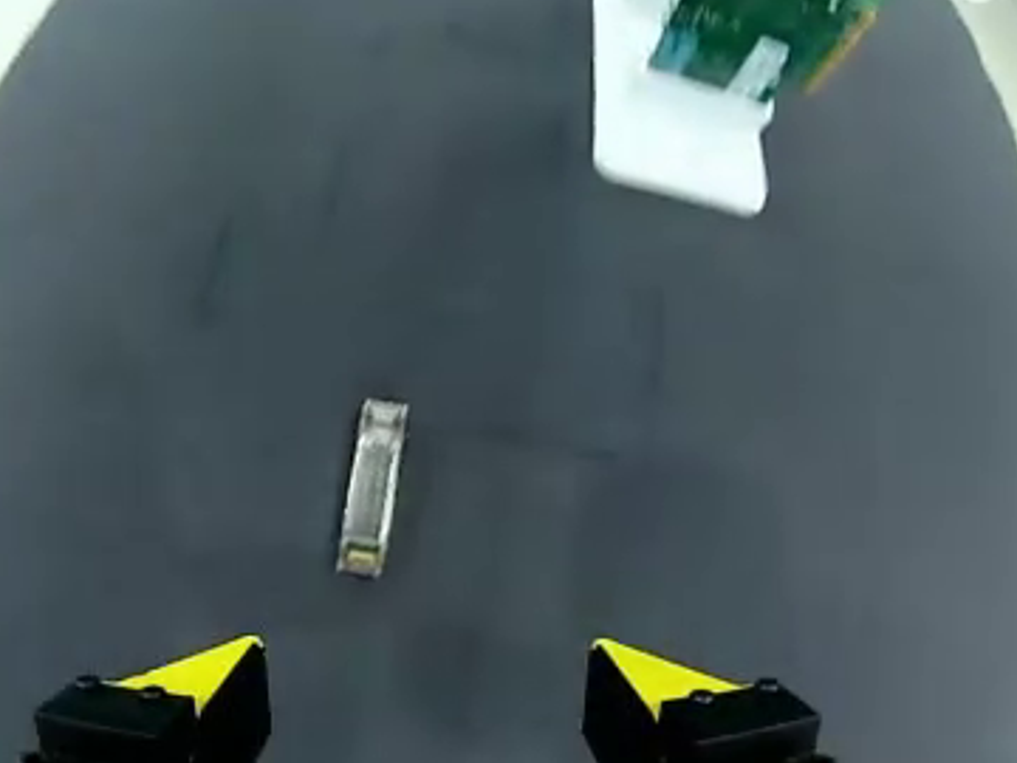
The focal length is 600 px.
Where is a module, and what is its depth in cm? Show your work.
Location: (371, 490)
Edge pixels: (357, 574), (387, 398)
Apparent size = sqrt((387 - 357)^2 + (574 - 398)^2) = 179 px
True size: about 5.9 cm
Distance from the camera = focal length * true size / apparent size = 600 * 5.9 / 179 = 19.8 cm
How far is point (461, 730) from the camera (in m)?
0.19
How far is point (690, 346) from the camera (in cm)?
21.4
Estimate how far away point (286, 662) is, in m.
0.19
